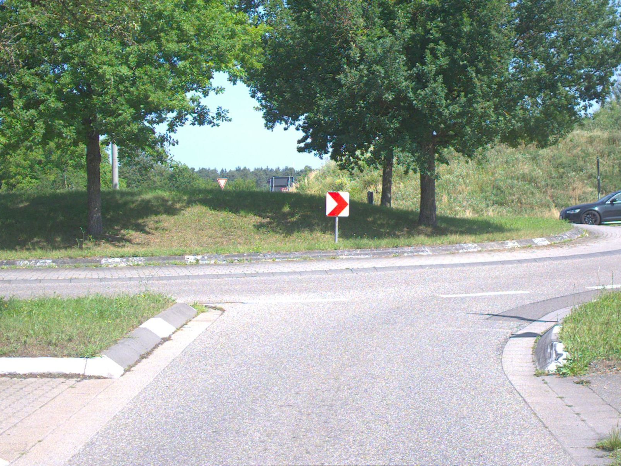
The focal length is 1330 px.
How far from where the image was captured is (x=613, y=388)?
35.6 ft

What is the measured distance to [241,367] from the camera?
39.7 ft

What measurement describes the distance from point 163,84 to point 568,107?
9225 millimetres

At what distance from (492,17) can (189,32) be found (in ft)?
23.5

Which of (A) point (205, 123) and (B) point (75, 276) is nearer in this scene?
(B) point (75, 276)

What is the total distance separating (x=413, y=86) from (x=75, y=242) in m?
7.85

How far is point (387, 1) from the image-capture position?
29313 mm

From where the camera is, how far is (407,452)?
8.19 metres

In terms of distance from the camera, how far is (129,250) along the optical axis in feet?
82.8

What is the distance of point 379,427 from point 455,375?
2.70 metres

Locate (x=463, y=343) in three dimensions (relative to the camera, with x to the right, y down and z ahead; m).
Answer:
(1.62, 1.17, 14.07)

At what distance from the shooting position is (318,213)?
31428 mm

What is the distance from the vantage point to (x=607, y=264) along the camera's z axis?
83.6 feet

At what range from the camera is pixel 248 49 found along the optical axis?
26276 millimetres

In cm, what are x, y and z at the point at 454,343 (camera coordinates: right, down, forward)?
(152, 116, 1406)

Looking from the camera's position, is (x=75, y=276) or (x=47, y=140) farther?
(x=47, y=140)

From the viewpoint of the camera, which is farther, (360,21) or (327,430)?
(360,21)

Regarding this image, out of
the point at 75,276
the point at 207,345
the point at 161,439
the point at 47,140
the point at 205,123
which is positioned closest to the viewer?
the point at 161,439

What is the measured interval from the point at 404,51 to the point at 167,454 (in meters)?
20.4

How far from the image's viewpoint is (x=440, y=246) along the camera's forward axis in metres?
27.4

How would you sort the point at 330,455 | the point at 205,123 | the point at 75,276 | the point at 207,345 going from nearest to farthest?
the point at 330,455 → the point at 207,345 → the point at 75,276 → the point at 205,123

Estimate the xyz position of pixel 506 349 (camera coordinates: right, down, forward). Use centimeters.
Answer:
(203, 120, 1378)

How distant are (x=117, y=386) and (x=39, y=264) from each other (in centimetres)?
1391
